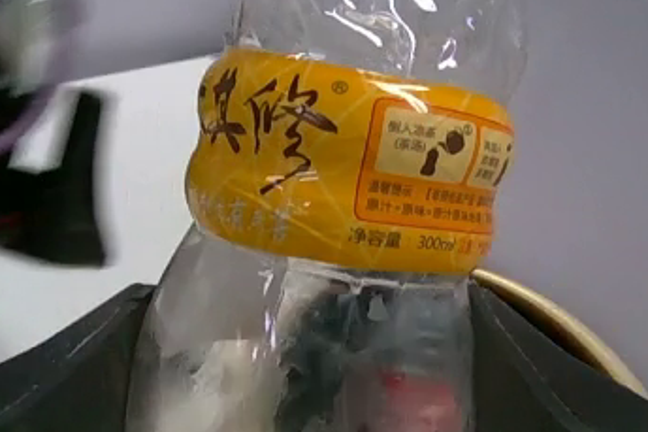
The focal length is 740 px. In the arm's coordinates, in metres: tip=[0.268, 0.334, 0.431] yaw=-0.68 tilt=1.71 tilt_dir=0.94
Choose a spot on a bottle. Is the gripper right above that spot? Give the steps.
Bottle: pixel (351, 325)
Going straight down, the gripper lands at: (310, 304)
Error right in the image ~ 0.000 m
Error up in the image ~ -0.025 m
Image right, in the arm's axes = (cos(yaw), sin(yaw)) = (cos(-0.68), sin(-0.68)) = (0.778, -0.629)
Image up, in the arm's axes = (-sin(yaw), cos(yaw)) = (0.629, 0.778)
Move = error right * image right + error up * image up = 0.000 * (0.778, -0.629) + (-0.025) * (0.629, 0.778) = (-0.016, -0.019) m
Goal = tip + move = (0.268, 0.334) + (-0.016, -0.019) = (0.252, 0.315) m
Length of the move = sqrt((-0.016)**2 + (-0.019)**2) = 0.025 m
Lined up (within 0.02 m)? 0.025 >= 0.02, so no
